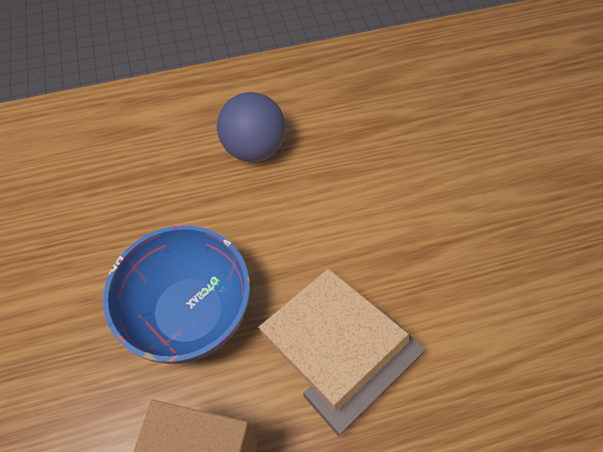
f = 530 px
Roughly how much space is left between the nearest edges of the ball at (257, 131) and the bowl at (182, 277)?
around 91 mm
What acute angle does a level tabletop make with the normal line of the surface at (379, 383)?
around 90°
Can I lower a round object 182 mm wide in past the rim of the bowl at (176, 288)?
no
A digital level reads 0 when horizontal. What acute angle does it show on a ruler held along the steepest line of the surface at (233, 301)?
around 52°
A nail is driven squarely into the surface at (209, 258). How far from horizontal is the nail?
around 34°
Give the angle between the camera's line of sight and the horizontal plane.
around 61°
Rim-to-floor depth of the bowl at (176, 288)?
around 47 mm
